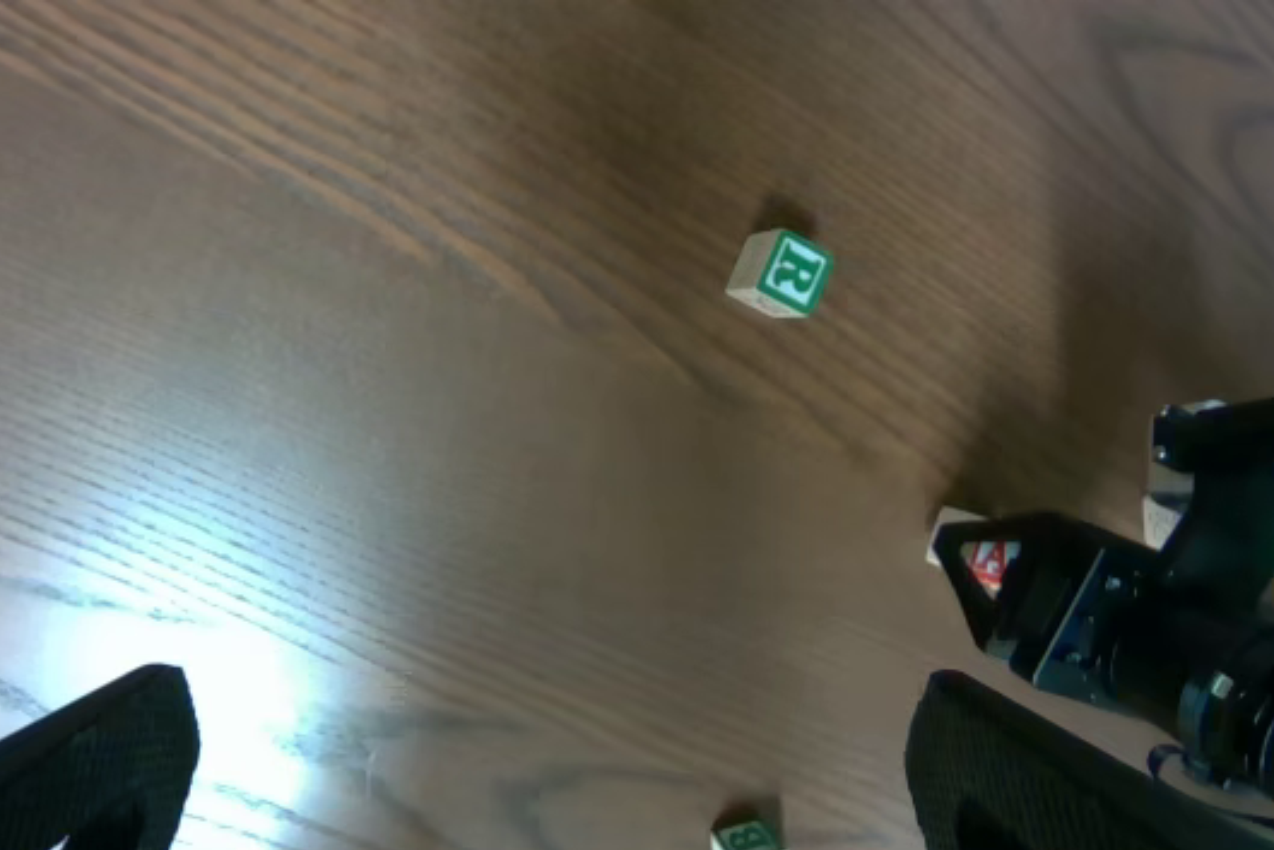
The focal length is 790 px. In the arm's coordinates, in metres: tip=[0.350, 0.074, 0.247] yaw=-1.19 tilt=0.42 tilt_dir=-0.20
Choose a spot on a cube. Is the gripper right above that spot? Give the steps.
Cube: pixel (783, 268)
Where the gripper would land: (403, 450)
Gap right in the image ~ 0.162 m
Gap up in the image ~ 0.081 m
Image right, in the arm's axes = (cos(yaw), sin(yaw)) = (cos(-1.19), sin(-1.19)) = (0.372, -0.928)
Image up, in the arm's axes = (-sin(yaw), cos(yaw)) = (0.928, 0.372)
Move = gap right * image right + gap up * image up = 0.162 * (0.372, -0.928) + 0.081 * (0.928, 0.372) = (0.135, -0.120) m
New position = tip + move = (0.350, 0.074) + (0.135, -0.120) = (0.485, -0.046) m
Distance to move = sqrt(0.135**2 + (-0.120)**2) = 0.181 m
Lined up (within 0.02 m)? 0.181 >= 0.02, so no
